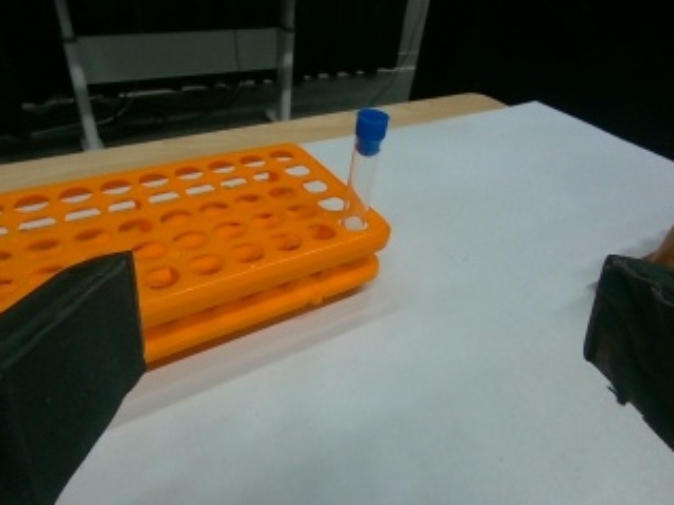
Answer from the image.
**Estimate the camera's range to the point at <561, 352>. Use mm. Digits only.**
275

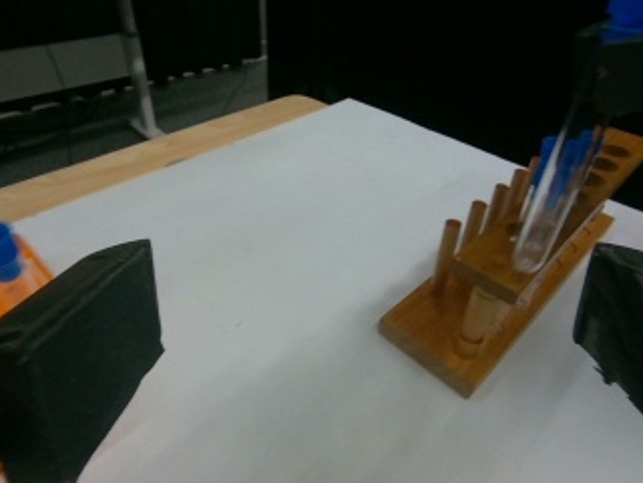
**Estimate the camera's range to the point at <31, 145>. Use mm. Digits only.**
1692

